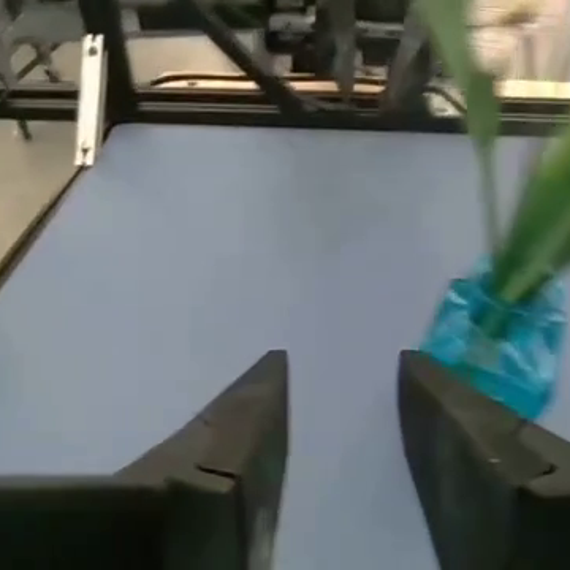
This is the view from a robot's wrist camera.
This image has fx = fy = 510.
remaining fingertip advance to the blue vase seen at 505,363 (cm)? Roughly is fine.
12 cm
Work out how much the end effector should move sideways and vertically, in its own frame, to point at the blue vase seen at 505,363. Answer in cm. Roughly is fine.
Right: 9 cm, down: 7 cm
